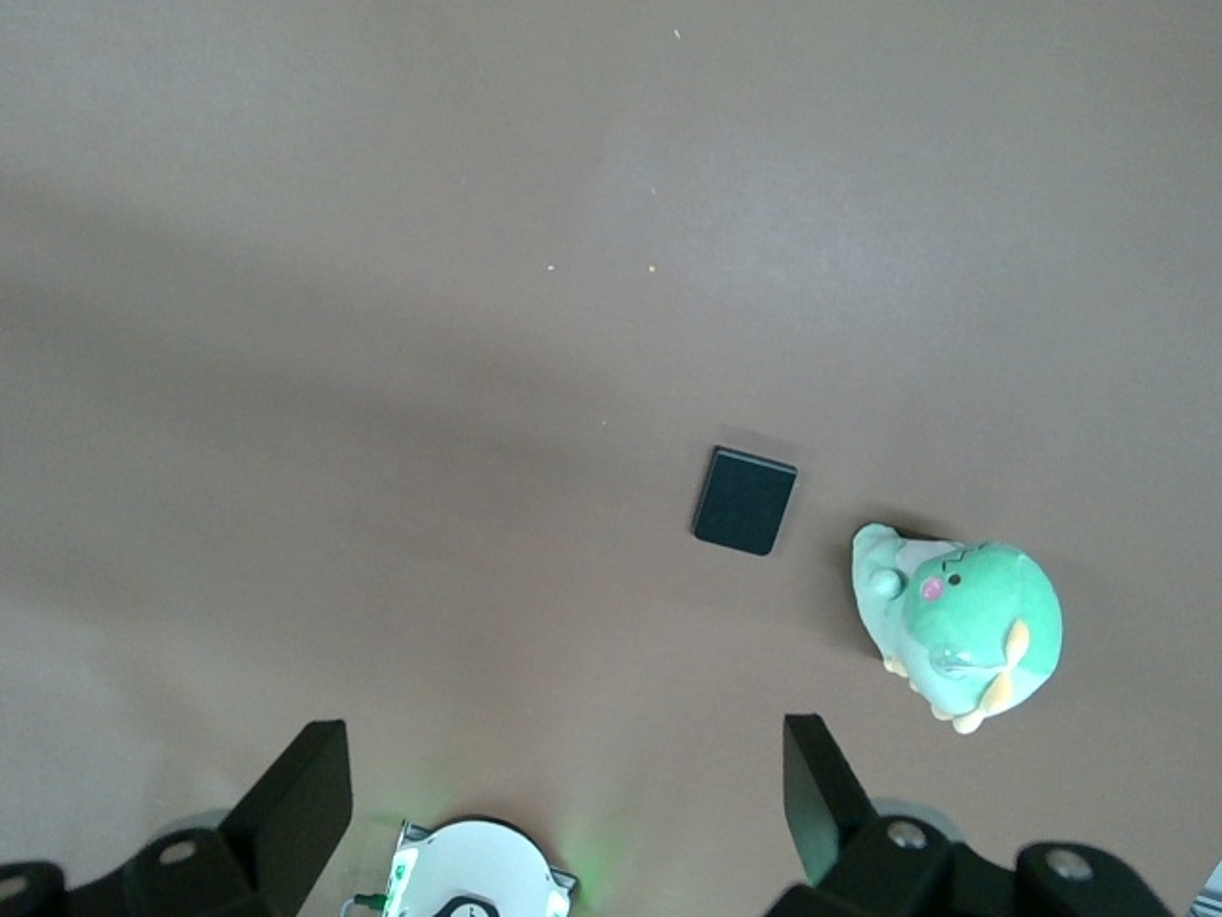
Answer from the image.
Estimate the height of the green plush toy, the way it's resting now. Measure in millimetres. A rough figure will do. 182
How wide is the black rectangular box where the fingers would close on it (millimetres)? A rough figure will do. 74
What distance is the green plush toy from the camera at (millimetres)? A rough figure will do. 485
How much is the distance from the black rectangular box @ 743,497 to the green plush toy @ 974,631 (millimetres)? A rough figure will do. 220
